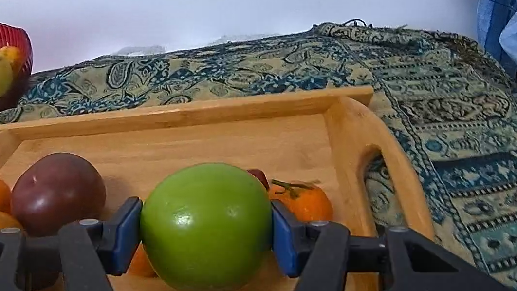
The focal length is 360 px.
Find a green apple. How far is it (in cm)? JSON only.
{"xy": [205, 221], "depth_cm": 11.3}
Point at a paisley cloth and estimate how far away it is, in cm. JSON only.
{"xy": [510, 190], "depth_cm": 17.9}
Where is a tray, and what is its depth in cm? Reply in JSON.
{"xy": [324, 138], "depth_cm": 25.7}
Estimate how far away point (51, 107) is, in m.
0.430
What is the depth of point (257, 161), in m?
0.250
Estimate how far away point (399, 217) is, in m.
0.187
